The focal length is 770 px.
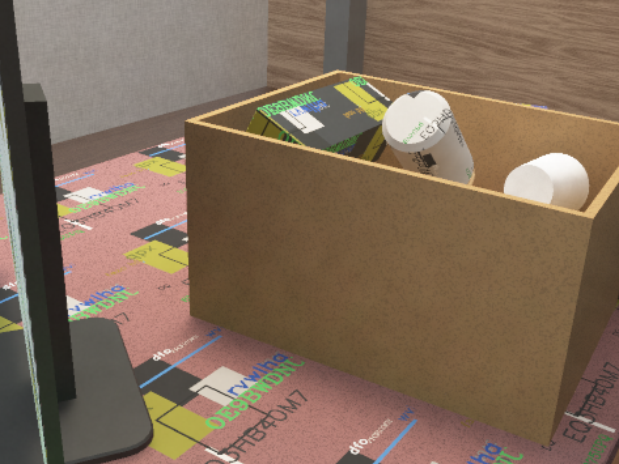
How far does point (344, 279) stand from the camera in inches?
28.68

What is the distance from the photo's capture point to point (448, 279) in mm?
668

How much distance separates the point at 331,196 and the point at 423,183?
0.309 feet

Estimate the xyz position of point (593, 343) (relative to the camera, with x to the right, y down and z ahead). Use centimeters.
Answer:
(29.5, 11.6, 78.8)

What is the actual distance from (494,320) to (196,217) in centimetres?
32.2

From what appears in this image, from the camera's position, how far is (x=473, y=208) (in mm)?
632

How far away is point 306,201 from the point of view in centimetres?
72.1

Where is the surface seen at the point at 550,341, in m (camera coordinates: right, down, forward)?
(0.201, 0.092, 0.636)

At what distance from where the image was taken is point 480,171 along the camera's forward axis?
0.93 meters

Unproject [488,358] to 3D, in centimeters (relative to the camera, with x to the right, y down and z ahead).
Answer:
(15.8, 11.2, 67.4)

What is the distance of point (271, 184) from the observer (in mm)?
737

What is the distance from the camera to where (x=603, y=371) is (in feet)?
2.56

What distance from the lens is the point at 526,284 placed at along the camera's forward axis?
63.0cm

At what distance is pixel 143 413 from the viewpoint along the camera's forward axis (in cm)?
68.9
